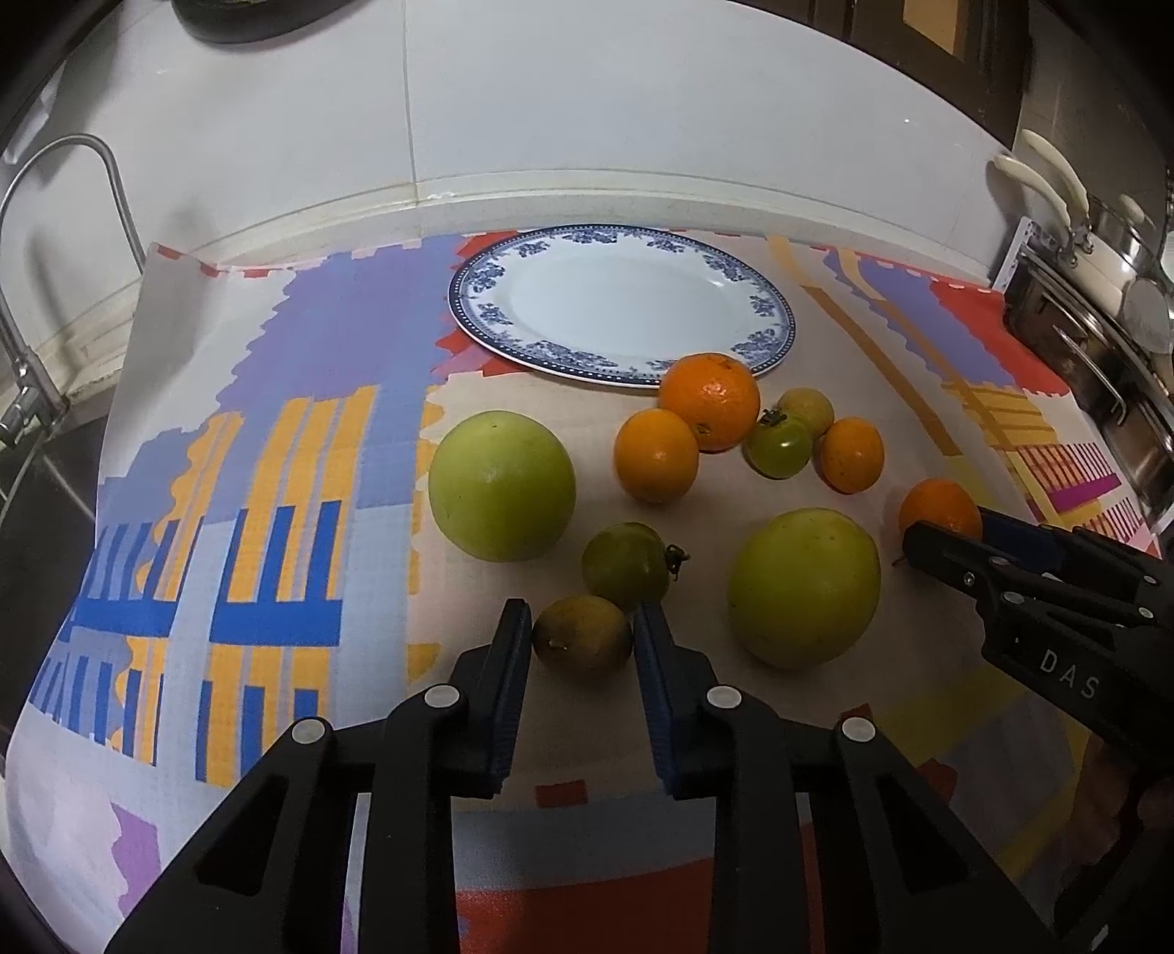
### Looking at the picture, what's the actual width of the round brownish-green fruit seen at (499, 475) in centimeters? Just the number.
4.6

### depth from camera for the orange seen at (711, 392)
Give it in centimeters. Just the number.
16.6

### Say which is nearer to the lens: the blue-and-white floral plate seen at (588, 303) or the round brownish-green fruit seen at (499, 475).
round brownish-green fruit

